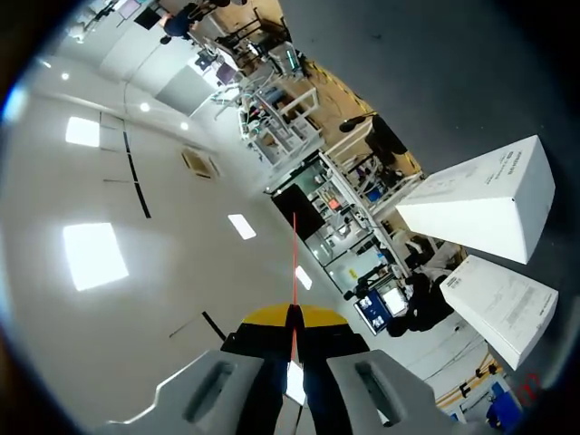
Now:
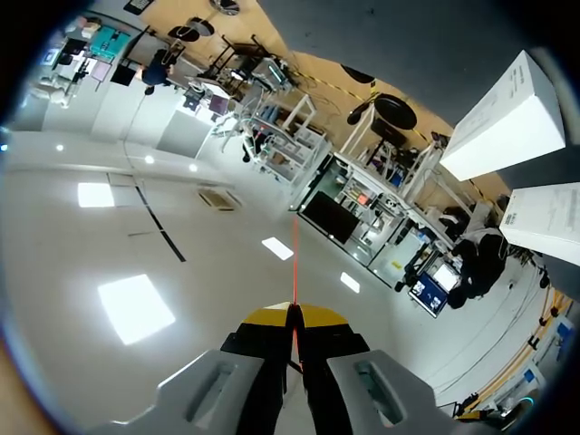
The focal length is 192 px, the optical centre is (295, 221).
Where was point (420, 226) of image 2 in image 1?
[382, 246]
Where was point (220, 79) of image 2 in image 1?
[238, 47]
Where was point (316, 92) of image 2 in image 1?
[324, 89]
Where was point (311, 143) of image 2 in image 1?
[304, 134]
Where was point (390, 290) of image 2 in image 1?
[340, 296]
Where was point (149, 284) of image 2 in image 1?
[111, 234]
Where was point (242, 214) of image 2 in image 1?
[217, 184]
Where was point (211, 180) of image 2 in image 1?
[197, 143]
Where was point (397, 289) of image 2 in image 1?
[346, 297]
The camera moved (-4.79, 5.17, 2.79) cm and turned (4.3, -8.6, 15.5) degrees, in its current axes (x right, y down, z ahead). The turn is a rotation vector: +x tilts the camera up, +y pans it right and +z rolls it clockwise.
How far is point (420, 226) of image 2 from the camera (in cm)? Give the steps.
In image 1: (382, 246)
Lens distortion: too large to triangulate
Depth ≈ 163.3 cm
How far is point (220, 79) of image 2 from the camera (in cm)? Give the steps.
In image 1: (238, 47)
Lens distortion: too large to triangulate
Depth ≈ 339.0 cm
